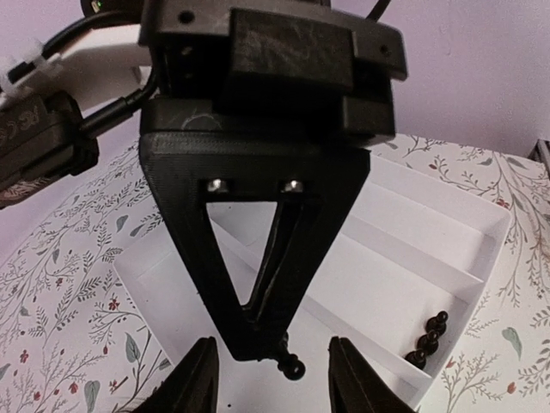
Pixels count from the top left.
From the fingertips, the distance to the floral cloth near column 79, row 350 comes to twenty-four centimetres.
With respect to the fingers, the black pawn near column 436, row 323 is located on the right.
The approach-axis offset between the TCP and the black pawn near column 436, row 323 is six centimetres.
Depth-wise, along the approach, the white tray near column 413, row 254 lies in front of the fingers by eleven centimetres.
